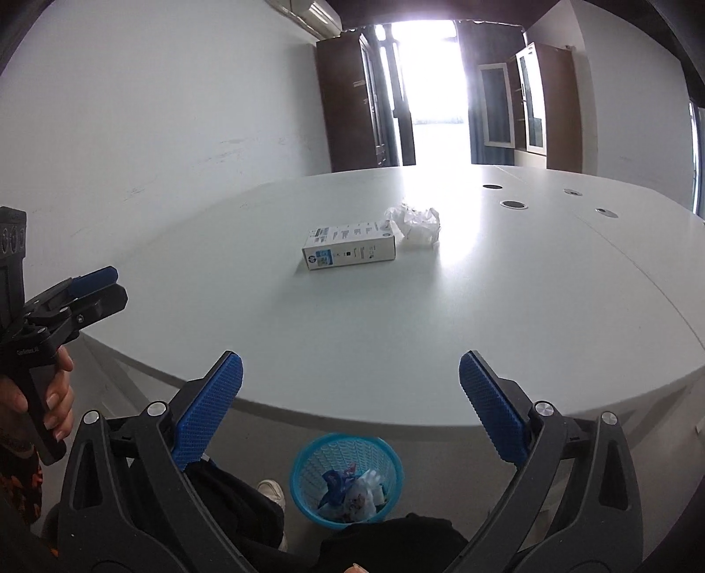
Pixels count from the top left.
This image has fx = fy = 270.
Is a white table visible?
Yes.

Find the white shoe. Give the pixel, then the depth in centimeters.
[271, 489], 63 cm

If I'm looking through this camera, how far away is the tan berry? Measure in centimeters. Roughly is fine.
Not in the image.

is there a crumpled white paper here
Yes.

